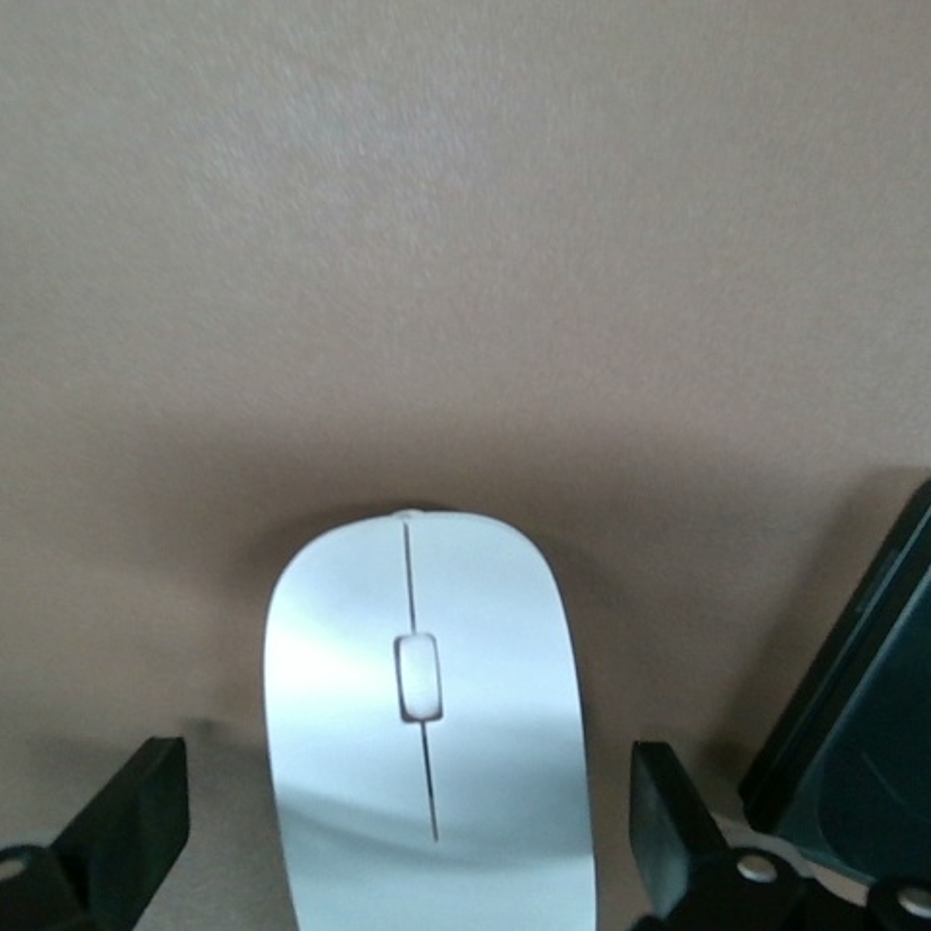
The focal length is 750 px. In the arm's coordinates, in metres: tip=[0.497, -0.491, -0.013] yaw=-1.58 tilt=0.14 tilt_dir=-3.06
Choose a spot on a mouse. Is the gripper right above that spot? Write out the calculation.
Mouse: at (423, 697)
Spot straight below the gripper: (410, 758)
Error right in the image ≈ 0.004 m
Error up in the image ≈ 0.023 m
Image right, in the arm's axes = (cos(yaw), sin(yaw)) = (cos(-1.58), sin(-1.58)) = (-0.009, -1.000)
Image up, in the arm's axes = (-sin(yaw), cos(yaw)) = (1.000, -0.009)
Move = error right × image right + error up × image up = 0.004 × (-0.009, -1.000) + 0.023 × (1.000, -0.009) = (0.023, -0.004) m
Goal = tip + move = (0.497, -0.491) + (0.023, -0.004) = (0.520, -0.495) m
Length of the move = √(0.023² + (-0.004)²) = 0.023 m
Lined up (within 0.02 m)? 0.023 ≥ 0.02, so no
